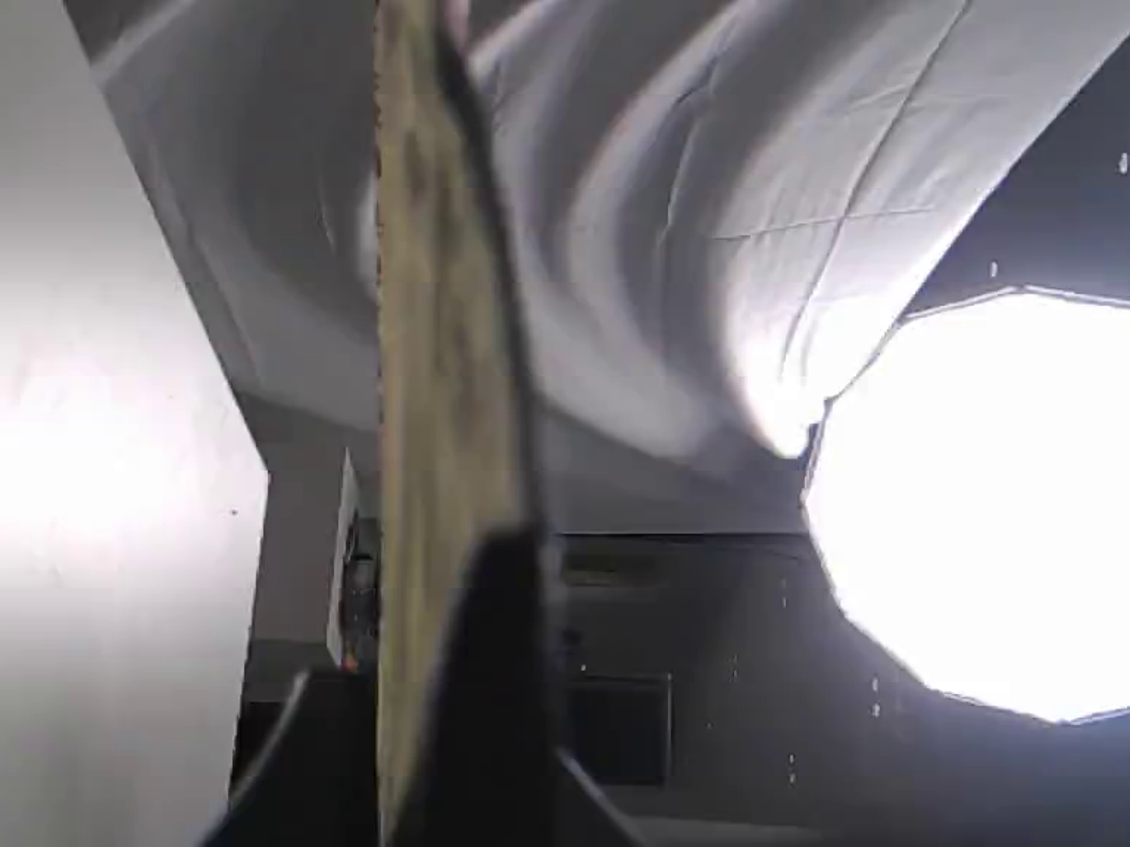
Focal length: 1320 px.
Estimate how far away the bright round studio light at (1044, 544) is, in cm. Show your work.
Real size ~ 90.6 cm
Edges: (1006, 708), (1102, 301)
Apparent size = sqrt((1102 - 1006)**2 + (708 - 301)**2) = 418 px
Distance = focal length * real size / apparent size = 1320 * 90.6 / 418 = 286.1 cm
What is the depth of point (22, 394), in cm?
48.9
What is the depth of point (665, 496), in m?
3.588
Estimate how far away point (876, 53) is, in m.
1.785
